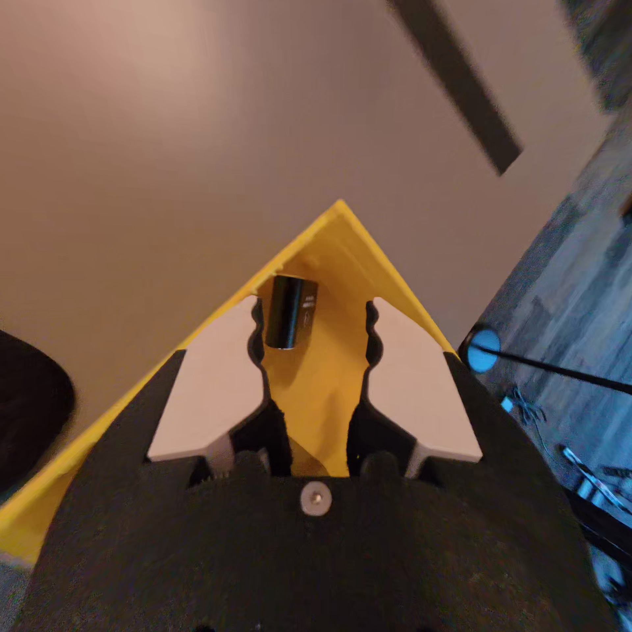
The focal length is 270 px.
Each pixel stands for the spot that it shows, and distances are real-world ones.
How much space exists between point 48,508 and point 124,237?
0.194 metres

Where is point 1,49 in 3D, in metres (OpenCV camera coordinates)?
(-0.201, -0.170, 0.169)

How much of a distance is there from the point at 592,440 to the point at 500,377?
1015 millimetres

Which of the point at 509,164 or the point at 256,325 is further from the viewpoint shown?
the point at 509,164

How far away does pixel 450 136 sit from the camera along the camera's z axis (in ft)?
0.934

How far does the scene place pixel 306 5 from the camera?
22.1cm

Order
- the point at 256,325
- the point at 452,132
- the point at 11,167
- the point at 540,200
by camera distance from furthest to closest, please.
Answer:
1. the point at 540,200
2. the point at 452,132
3. the point at 11,167
4. the point at 256,325

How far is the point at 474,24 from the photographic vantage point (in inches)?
10.77

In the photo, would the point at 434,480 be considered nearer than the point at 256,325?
Yes

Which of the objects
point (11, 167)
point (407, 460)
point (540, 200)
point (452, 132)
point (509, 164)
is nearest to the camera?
point (407, 460)

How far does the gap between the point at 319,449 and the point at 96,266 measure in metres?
0.259

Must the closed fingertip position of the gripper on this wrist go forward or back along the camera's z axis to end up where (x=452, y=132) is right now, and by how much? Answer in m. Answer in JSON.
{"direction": "forward", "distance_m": 0.140}

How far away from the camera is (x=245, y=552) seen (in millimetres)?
43

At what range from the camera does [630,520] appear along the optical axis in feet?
6.230

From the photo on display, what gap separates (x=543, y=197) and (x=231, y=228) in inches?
15.39

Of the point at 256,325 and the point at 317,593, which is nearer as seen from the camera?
the point at 317,593

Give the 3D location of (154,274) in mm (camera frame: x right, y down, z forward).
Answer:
(-131, -33, 214)

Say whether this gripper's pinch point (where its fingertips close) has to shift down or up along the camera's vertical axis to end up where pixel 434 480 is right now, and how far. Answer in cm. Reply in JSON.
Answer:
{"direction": "down", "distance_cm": 4.5}

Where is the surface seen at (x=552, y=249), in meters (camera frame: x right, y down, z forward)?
(1.240, -0.351, 1.388)

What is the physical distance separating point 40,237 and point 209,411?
221 mm

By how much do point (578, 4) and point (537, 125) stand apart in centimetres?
176.4

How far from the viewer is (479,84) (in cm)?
28.7

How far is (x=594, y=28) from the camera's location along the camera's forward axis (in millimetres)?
1265

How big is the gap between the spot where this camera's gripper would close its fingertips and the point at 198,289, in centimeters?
13.0

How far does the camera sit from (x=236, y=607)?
3.8cm

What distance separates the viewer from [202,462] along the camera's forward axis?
0.200 ft

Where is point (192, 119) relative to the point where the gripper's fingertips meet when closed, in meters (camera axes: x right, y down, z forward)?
(-0.097, -0.146, 0.063)
